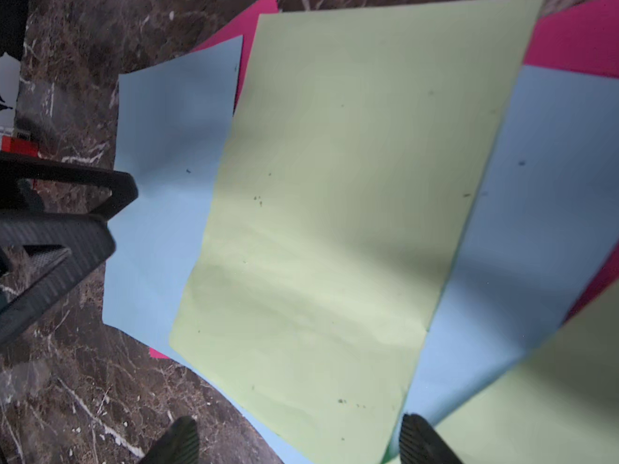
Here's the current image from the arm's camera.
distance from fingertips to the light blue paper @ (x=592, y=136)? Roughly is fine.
~136 mm
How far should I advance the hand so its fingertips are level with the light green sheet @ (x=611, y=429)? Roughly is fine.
~8 mm
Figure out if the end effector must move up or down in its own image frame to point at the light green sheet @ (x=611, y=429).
Down
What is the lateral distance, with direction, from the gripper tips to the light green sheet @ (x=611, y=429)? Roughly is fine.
Right by 106 mm
